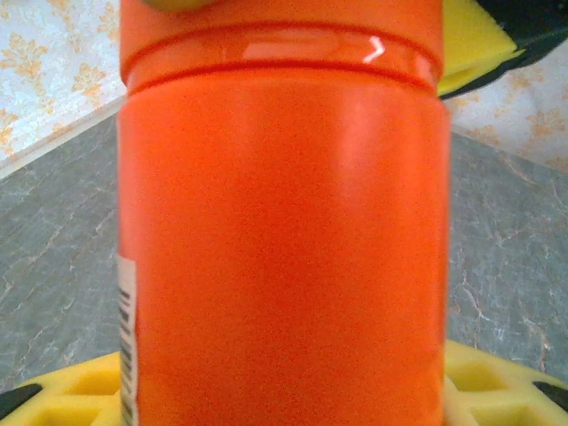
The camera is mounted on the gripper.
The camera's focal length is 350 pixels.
For pixel (233,232) versus pixel (53,311), the deeper object is pixel (53,311).
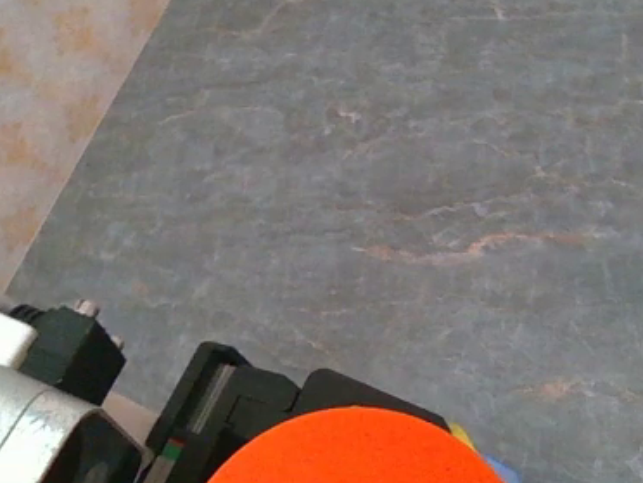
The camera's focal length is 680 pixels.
For pixel (296,101) versus pixel (597,418), the deeper object is pixel (296,101).
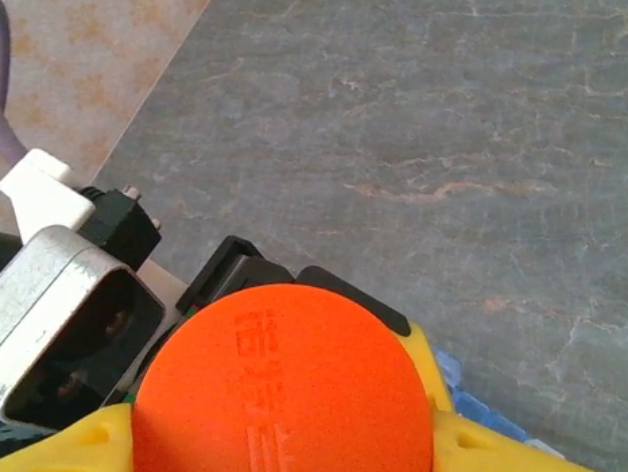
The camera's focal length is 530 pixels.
For pixel (429,124) versus pixel (47,354), the deeper object is pixel (429,124).
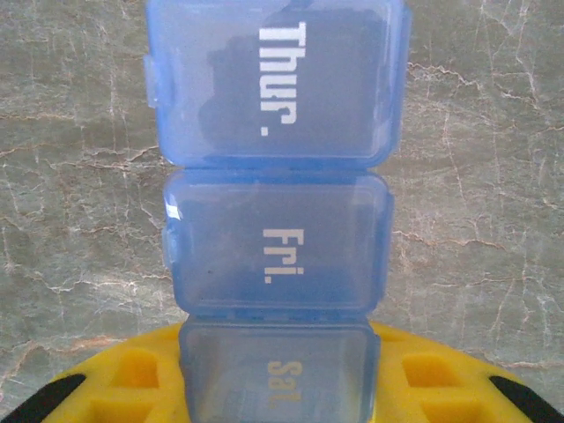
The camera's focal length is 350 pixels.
For pixel (532,312) versus pixel (188,398), the deeper object is pixel (532,312).
